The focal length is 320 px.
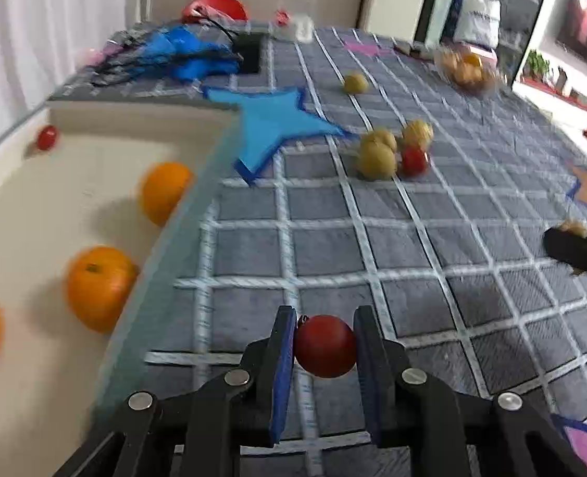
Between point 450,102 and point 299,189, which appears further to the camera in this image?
point 450,102

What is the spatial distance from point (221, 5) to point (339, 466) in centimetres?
146.6

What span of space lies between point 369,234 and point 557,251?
0.360 feet

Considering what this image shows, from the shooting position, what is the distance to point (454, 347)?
5.42 inches

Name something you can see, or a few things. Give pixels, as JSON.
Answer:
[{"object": "small red fruit", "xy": [46, 137]}, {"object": "white tray", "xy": [35, 402]}]

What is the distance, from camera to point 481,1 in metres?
1.139

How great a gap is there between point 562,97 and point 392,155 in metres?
3.048

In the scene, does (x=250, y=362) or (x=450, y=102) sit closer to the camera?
(x=250, y=362)

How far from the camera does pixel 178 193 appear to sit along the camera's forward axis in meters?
0.154

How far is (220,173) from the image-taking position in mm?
188

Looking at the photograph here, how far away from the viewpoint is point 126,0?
1045 millimetres

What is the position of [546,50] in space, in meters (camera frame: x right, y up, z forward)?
(2.025, 1.569, 1.664)

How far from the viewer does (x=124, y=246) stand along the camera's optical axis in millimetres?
158

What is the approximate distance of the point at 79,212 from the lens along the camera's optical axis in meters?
0.171

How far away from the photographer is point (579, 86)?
73.03 inches

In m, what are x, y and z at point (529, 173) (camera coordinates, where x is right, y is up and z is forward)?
(0.245, 0.068, 0.263)

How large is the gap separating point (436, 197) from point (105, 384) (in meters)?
0.225

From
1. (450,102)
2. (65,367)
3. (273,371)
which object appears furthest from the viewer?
(450,102)
